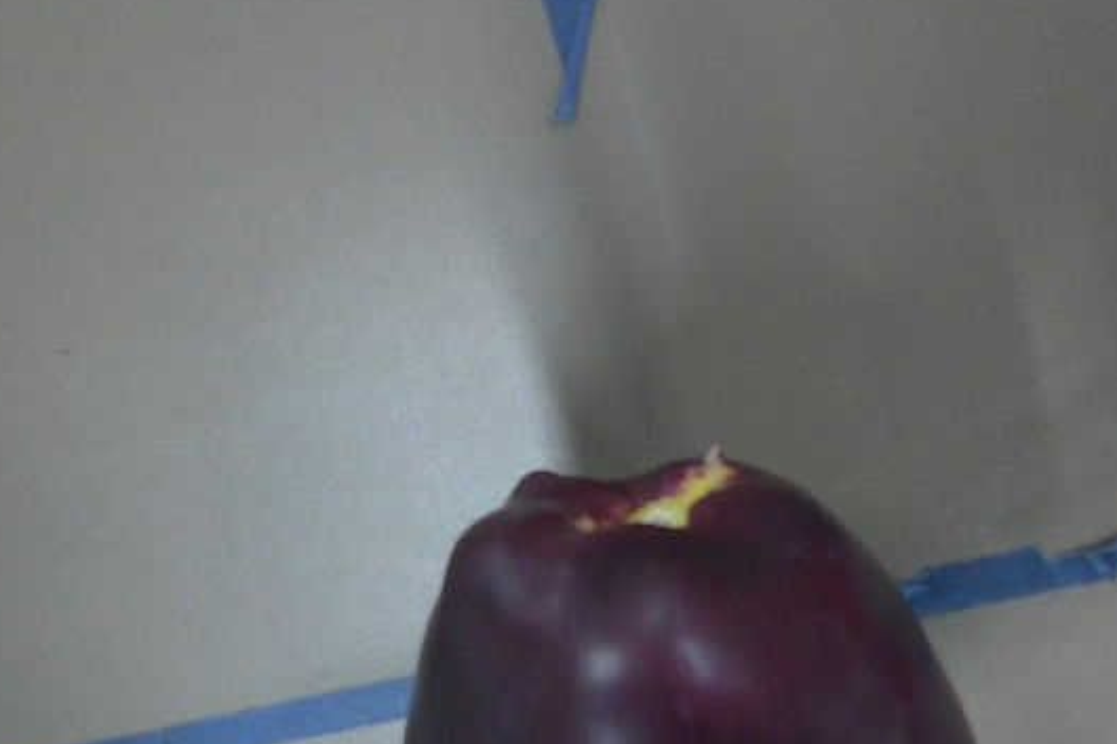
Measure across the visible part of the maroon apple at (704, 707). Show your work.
True size: about 7.8 cm
Edges: (414, 707), (959, 707)
Size in the image = 959 - 414 = 545 px
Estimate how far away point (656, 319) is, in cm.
17.2
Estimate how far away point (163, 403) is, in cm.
19.1
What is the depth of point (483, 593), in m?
0.138
